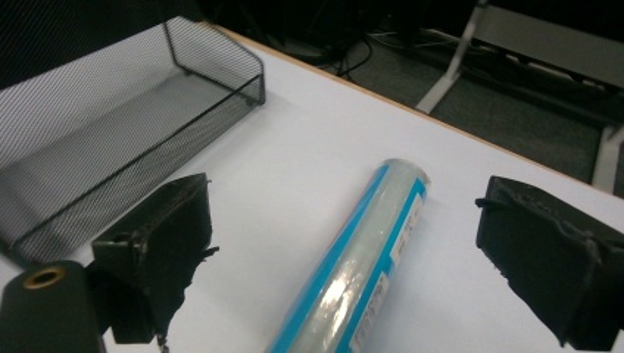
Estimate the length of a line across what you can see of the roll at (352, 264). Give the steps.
Physical size ≈ 5.1 cm
Edges: (328, 251), (387, 284)
Apparent size = √((387 − 328)² + (284 − 251)²) = 68 px
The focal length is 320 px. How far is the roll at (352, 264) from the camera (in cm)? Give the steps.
Depth = focal length × physical size ÷ apparent size = 320 × 5.1 ÷ 68 = 24.0 cm
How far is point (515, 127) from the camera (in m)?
1.55
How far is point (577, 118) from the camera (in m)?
1.64
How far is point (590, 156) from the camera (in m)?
1.46
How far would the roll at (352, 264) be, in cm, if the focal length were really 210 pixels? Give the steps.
Depth = focal length × physical size ÷ apparent size = 210 × 5.1 ÷ 68 = 15.8 cm
